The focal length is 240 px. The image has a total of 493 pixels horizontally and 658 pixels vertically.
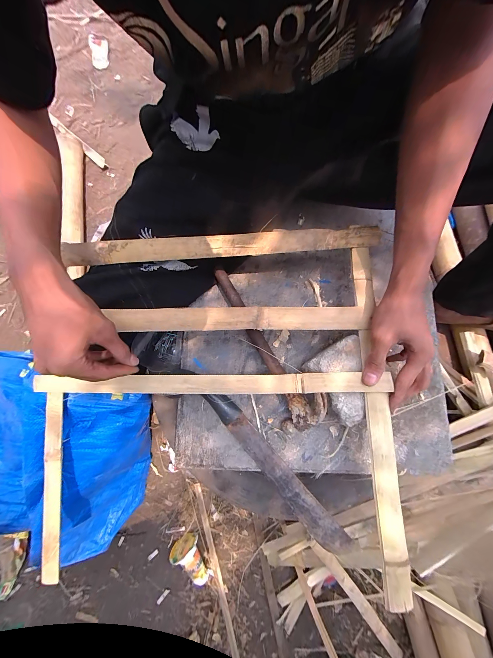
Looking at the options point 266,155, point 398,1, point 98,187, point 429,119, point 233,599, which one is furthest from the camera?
point 98,187

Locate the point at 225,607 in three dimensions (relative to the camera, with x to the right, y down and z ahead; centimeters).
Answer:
(-5.1, 67.5, 58.6)

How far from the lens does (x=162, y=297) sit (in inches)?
16.67

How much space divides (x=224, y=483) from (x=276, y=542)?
26.4cm

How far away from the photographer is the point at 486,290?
0.418 meters

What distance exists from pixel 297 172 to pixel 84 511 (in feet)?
2.446

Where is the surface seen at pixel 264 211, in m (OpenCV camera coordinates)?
(0.029, -0.186, 0.383)

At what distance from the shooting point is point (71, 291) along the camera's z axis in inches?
9.79

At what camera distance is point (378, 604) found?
583 mm

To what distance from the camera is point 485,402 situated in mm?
502

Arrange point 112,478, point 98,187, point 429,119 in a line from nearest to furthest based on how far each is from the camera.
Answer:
point 429,119 < point 112,478 < point 98,187

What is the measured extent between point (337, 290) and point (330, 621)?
0.784 metres

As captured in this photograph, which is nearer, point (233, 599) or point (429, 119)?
point (429, 119)

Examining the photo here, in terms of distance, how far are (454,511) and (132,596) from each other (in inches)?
29.74

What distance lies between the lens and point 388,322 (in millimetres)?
302

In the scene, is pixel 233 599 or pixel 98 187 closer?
pixel 233 599

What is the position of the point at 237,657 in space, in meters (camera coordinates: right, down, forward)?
(-0.022, 0.765, 0.563)

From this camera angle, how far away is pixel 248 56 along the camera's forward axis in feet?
0.689

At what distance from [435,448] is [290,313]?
1.047 ft

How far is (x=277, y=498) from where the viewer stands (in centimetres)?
44.6

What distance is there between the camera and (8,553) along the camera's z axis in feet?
1.970

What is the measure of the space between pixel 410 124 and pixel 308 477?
554 mm

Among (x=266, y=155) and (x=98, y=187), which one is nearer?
(x=266, y=155)
